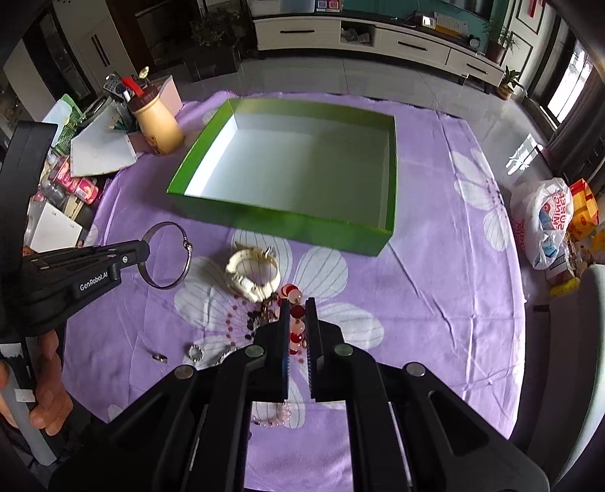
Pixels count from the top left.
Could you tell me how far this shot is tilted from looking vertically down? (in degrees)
22°.
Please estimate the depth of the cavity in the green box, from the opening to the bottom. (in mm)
69 mm.
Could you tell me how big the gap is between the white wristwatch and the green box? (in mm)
18 mm.
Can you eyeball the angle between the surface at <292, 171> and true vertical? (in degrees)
89°.
